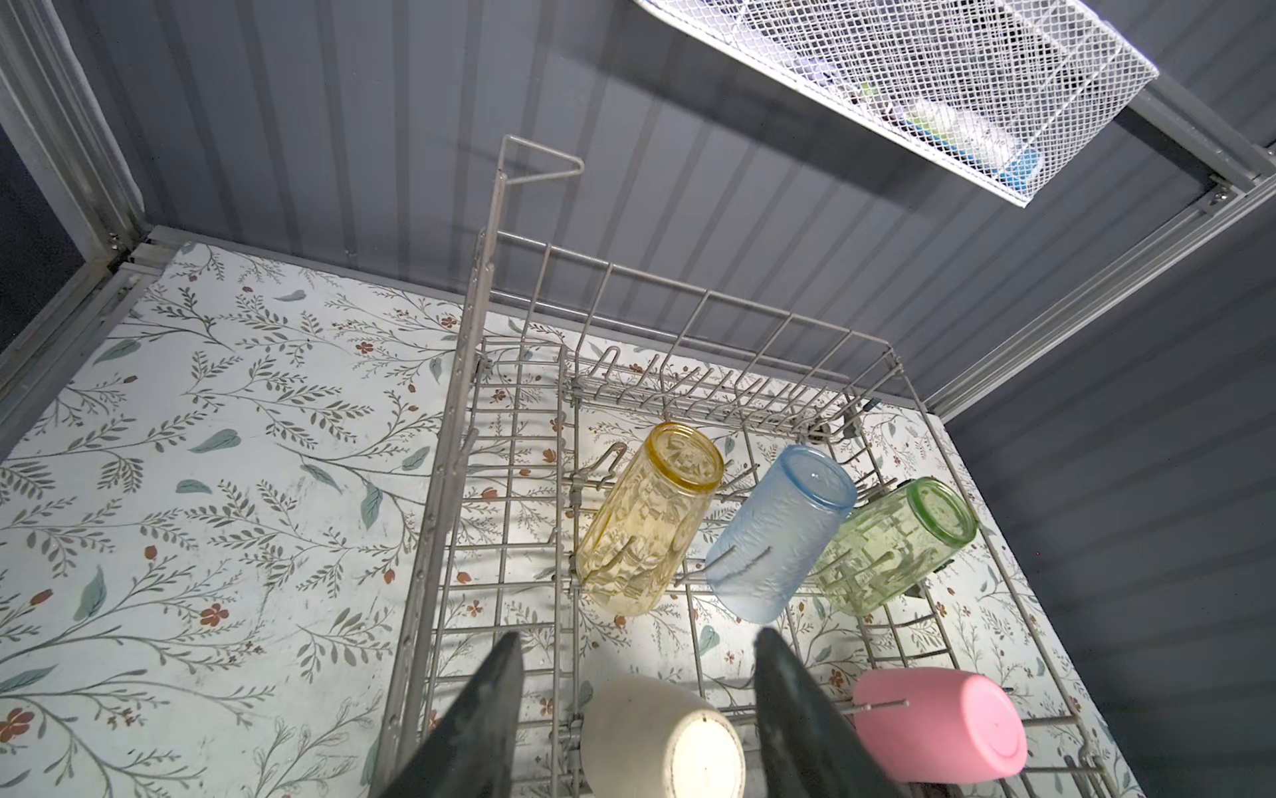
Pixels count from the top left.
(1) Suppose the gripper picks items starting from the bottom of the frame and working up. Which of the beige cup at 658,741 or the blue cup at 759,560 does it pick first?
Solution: the beige cup
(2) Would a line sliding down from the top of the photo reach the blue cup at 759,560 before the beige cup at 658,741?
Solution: yes
